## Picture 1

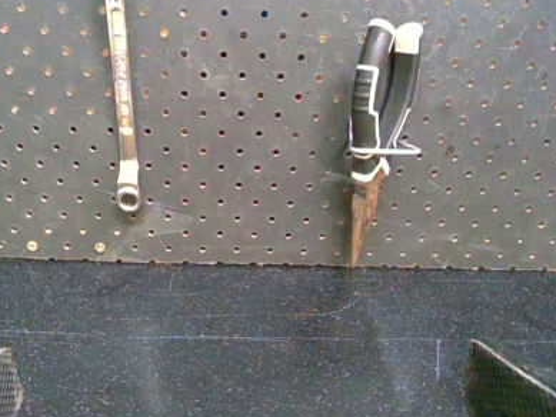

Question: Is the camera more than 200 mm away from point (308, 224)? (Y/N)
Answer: Y.

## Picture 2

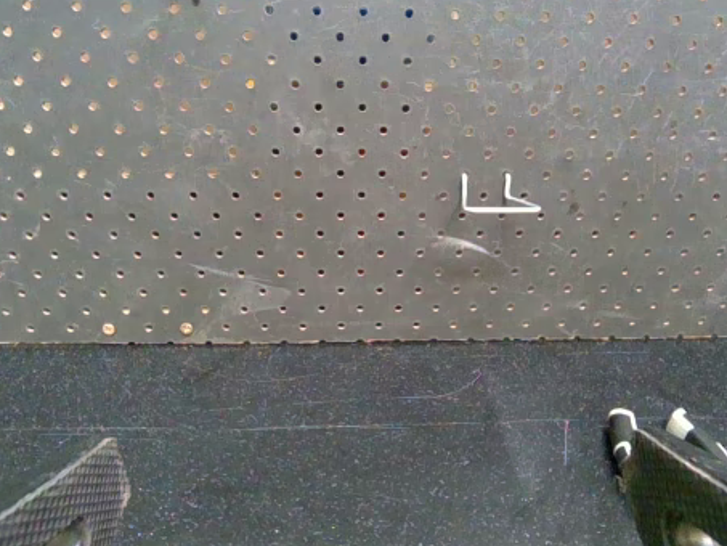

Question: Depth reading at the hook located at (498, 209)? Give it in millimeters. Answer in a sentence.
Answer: The hook located at (498, 209) has a depth from the camera of 302 mm.

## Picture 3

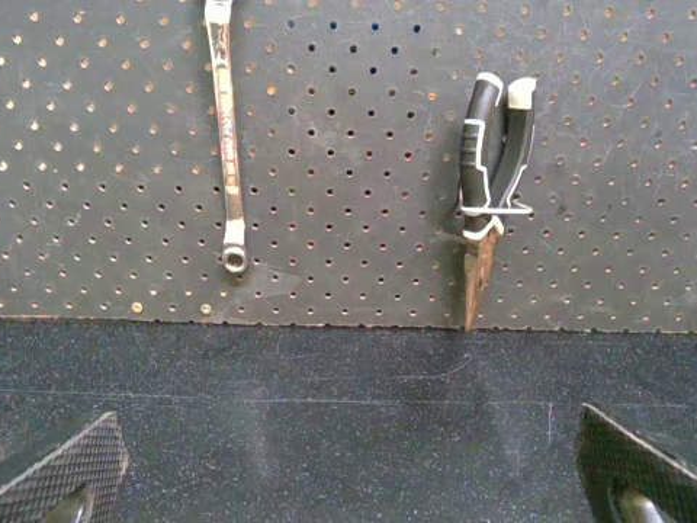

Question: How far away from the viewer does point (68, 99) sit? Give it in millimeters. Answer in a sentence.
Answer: The photo places point (68, 99) at a depth of 299 mm.

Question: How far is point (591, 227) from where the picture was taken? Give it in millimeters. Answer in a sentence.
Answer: From where the picture was taken, point (591, 227) is about 338 mm away.

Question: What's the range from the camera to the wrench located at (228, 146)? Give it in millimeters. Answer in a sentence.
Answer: From the viewpoint of this photo, the wrench located at (228, 146) is 299 mm away.

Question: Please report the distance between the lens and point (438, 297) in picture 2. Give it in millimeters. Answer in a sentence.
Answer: Looking through the camera, point (438, 297) in picture 2 is about 355 mm away.

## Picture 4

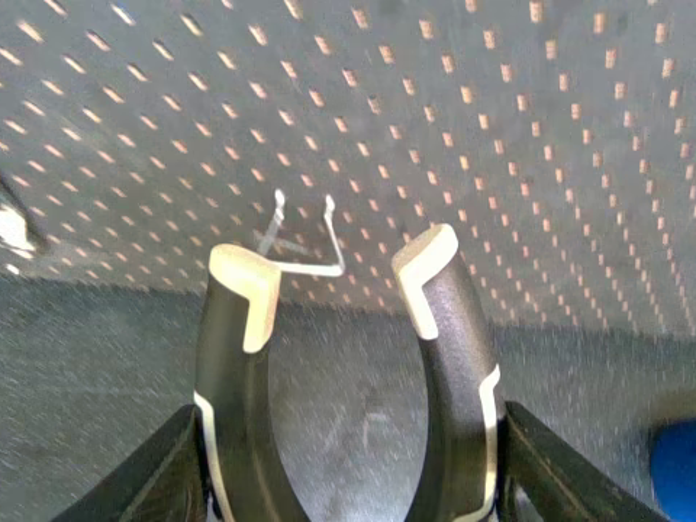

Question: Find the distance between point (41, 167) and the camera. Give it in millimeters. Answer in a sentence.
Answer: Point (41, 167) has a depth from the camera of 245 mm.

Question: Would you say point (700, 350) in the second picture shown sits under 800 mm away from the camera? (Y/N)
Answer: Y.

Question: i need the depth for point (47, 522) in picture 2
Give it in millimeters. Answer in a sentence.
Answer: The range from the camera to point (47, 522) in picture 2 is 79 mm.

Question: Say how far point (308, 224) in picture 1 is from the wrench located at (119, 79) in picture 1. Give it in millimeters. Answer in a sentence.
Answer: Point (308, 224) in picture 1 and the wrench located at (119, 79) in picture 1 are 171 mm apart.

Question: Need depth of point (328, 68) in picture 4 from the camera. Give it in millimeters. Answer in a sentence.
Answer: The range from the camera to point (328, 68) in picture 4 is 197 mm.

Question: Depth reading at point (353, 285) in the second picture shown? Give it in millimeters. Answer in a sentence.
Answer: The depth at point (353, 285) in the second picture shown is 348 mm.

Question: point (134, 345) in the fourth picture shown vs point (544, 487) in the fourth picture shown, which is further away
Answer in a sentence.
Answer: Between point (134, 345) in the fourth picture shown and point (544, 487) in the fourth picture shown, the more distant from the lens is point (134, 345) in the fourth picture shown.

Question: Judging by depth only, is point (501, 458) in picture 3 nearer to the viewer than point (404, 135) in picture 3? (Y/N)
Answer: Y.

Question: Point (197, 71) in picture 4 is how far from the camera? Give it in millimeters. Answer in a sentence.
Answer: The photo places point (197, 71) in picture 4 at a depth of 198 mm.

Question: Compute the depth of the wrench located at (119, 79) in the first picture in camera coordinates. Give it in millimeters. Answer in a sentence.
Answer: The distance between the lens and the wrench located at (119, 79) in the first picture is 288 mm.

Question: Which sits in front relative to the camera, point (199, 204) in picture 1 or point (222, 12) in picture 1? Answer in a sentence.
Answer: Comparing point (199, 204) in picture 1 with point (222, 12) in picture 1, the nearer to the camera is point (222, 12) in picture 1.

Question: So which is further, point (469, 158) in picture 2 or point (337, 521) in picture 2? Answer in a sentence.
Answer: Given point (469, 158) in picture 2 and point (337, 521) in picture 2, the farther one from the lens is point (469, 158) in picture 2.

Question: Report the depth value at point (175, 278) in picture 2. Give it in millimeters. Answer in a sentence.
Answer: The camera is separated from point (175, 278) in picture 2 by 340 mm.

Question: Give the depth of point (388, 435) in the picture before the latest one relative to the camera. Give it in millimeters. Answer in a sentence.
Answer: The camera is separated from point (388, 435) in the picture before the latest one by 277 mm.

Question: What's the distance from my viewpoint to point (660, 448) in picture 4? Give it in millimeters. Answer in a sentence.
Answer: The camera is separated from point (660, 448) in picture 4 by 351 mm.

